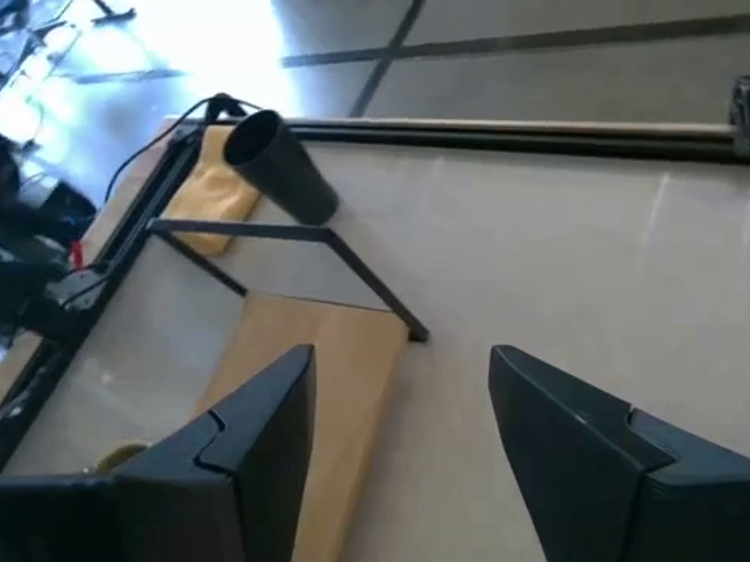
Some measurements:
distance from fingertips to the black cup? 0.436 metres
